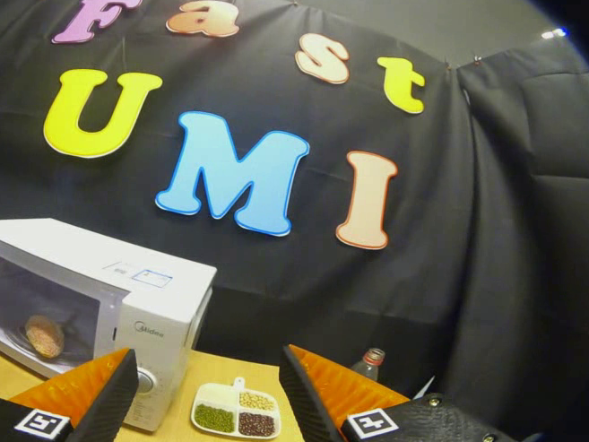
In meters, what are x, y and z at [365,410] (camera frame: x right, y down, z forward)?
(0.032, 0.075, 0.082)

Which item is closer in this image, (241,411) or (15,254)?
(15,254)

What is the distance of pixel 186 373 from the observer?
459 millimetres

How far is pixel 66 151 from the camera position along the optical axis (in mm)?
565

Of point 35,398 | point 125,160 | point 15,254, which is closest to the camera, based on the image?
point 35,398

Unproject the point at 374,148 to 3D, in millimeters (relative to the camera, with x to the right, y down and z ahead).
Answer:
(242, -233, 794)

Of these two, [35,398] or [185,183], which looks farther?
[185,183]

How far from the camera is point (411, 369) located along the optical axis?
73.1cm

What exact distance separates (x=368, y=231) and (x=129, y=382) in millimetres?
716

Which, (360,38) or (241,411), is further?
(360,38)

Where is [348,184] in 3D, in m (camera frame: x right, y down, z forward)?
(0.148, -0.110, 0.762)

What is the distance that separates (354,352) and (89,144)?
970 mm

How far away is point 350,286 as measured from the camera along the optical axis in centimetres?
73.6

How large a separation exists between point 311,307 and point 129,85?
2.778ft

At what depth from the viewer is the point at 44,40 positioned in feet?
1.663

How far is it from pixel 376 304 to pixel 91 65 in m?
1.140

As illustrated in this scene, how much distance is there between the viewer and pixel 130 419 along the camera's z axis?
0.248 meters

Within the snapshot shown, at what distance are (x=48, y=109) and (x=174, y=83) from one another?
0.386m

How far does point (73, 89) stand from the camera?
1.853 ft

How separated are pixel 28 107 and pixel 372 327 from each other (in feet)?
4.075

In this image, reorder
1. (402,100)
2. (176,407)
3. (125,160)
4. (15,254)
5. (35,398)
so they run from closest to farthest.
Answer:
(35,398), (15,254), (176,407), (125,160), (402,100)

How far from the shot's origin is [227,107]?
69.9cm

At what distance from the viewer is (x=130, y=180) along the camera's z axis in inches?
24.67
